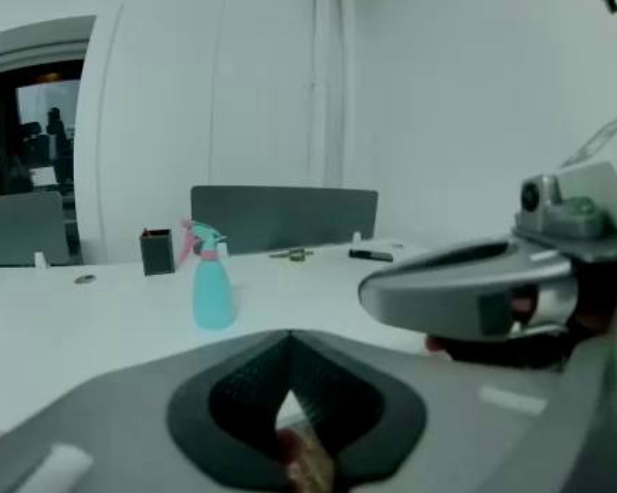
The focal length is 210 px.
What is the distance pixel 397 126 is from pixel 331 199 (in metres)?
0.510

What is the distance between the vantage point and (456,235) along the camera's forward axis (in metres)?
0.832

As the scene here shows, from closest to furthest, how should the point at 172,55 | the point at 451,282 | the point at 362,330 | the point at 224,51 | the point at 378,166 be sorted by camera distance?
the point at 451,282, the point at 362,330, the point at 172,55, the point at 224,51, the point at 378,166

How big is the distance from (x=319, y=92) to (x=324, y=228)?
659 mm

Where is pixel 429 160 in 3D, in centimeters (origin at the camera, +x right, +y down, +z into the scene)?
(53.6, -36.1, 84.2)

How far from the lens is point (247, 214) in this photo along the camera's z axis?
692 millimetres

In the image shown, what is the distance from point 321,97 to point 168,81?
687 millimetres

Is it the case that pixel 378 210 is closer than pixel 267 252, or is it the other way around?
pixel 267 252

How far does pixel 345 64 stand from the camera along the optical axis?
0.940 m

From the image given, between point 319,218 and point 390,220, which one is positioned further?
point 390,220

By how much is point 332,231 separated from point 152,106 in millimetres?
894

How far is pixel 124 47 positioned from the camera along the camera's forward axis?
43.1cm

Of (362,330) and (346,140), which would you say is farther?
(346,140)

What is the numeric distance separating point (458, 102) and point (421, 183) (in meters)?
0.379

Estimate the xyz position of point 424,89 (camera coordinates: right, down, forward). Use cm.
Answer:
(53.6, -67.0, 75.2)

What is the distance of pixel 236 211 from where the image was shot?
66.9cm

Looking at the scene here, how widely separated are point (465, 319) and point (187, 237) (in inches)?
14.03

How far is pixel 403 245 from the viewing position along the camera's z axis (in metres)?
0.973

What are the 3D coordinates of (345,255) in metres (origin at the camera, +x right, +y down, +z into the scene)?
(0.142, 0.036, 0.830)

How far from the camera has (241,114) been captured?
2.606 feet

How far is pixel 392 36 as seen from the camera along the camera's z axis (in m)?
0.752

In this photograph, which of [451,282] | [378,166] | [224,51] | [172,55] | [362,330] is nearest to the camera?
[451,282]

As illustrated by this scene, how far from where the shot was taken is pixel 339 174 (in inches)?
44.93
